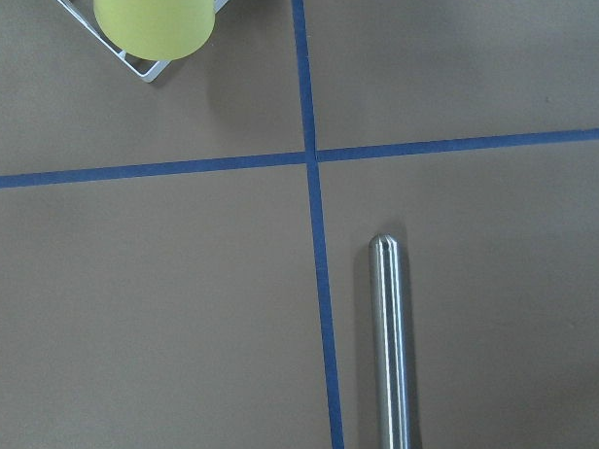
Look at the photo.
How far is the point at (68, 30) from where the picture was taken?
about 374 mm
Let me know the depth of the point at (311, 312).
about 372 mm
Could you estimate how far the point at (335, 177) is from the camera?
about 378 mm
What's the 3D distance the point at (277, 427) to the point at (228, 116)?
about 259 mm
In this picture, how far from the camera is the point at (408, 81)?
about 384 mm
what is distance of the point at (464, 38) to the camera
about 387 mm
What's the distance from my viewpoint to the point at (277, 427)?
about 368 mm
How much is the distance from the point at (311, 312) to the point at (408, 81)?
about 211 mm
